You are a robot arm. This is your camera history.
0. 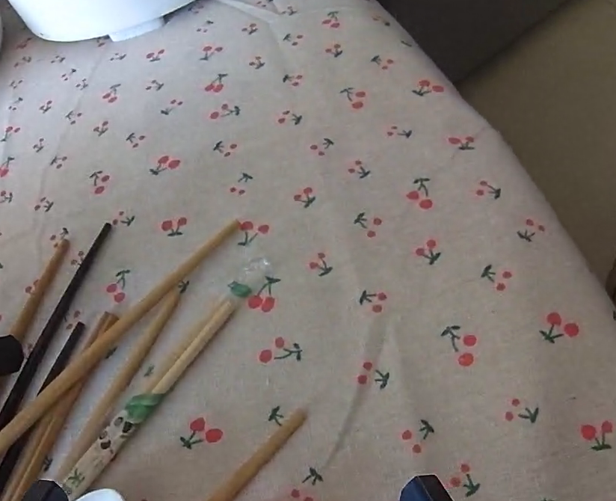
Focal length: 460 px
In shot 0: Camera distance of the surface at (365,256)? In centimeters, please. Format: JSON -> {"estimate_cm": 24.6}
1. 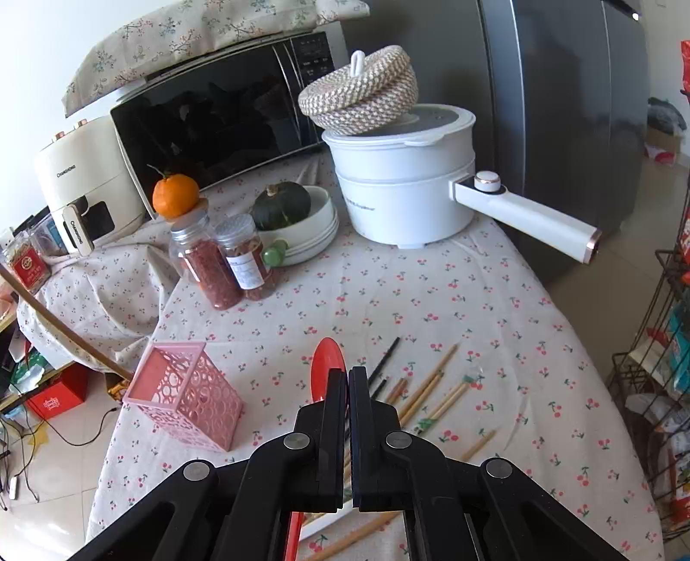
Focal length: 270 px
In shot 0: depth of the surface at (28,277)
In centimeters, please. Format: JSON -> {"estimate_cm": 27.7}
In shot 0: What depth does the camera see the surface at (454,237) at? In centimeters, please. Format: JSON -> {"estimate_cm": 24.2}
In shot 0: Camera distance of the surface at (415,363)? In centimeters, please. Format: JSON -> {"estimate_cm": 21.4}
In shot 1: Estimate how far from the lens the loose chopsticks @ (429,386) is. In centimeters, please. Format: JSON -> {"estimate_cm": 30.8}
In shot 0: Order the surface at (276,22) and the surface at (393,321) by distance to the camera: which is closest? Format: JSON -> {"estimate": "surface at (393,321)"}
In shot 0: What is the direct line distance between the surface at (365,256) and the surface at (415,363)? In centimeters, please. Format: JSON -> {"estimate_cm": 5.5}
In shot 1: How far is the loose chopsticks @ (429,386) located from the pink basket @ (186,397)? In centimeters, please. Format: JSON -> {"estimate_cm": 23.5}
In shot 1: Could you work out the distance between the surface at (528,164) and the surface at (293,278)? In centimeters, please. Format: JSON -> {"estimate_cm": 45.7}
